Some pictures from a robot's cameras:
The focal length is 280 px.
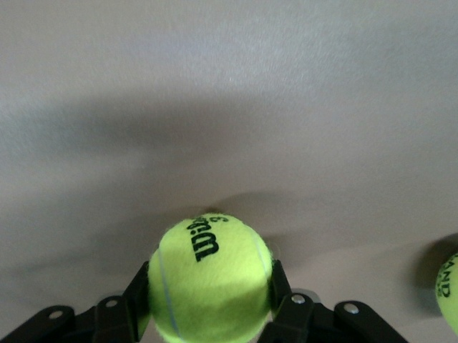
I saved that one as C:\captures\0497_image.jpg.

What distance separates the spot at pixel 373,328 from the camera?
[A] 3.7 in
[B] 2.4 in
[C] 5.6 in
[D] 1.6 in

[A]

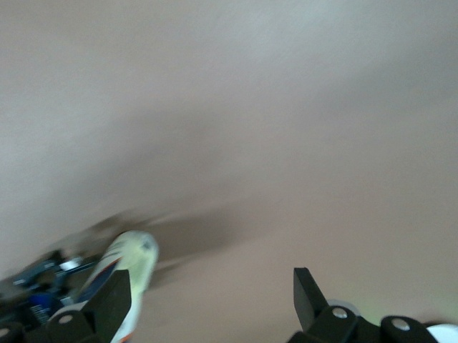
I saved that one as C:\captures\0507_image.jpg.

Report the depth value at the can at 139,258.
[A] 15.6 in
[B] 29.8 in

[A]

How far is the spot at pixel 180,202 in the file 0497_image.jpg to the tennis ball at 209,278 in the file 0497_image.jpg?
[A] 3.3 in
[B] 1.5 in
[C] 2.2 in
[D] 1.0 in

[C]

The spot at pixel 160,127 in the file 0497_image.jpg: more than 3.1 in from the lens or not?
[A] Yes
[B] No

[A]

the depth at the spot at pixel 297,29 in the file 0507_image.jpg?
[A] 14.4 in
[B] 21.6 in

[A]

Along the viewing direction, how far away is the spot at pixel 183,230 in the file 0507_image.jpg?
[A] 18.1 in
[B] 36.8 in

[A]

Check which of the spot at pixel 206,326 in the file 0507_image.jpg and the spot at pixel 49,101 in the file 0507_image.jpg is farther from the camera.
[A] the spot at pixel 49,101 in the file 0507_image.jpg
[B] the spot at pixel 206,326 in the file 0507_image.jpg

[B]

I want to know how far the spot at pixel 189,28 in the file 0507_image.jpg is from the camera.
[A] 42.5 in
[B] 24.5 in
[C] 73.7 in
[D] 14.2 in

[D]

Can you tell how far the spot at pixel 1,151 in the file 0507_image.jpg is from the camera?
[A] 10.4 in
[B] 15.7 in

[B]

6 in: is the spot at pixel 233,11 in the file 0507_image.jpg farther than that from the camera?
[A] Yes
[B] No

[A]

